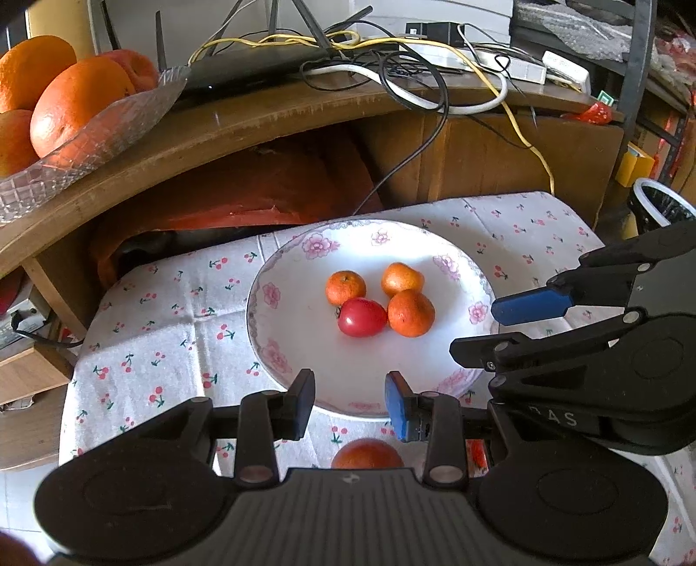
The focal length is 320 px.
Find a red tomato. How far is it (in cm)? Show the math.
Pixel: (363, 317)
Endpoints: (339, 312), (385, 324)
Size in the image = √((385 - 339)² + (324 - 312)²) = 48 px
Real size ≈ 3.4 cm
Depth = focal length · real size / size in the image = 320 · 3.4 / 48 = 22.7 cm
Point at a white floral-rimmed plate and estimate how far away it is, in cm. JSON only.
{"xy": [291, 319], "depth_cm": 24.6}
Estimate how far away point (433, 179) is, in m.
0.337
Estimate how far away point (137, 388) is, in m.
0.210
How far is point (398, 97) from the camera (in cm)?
22.6
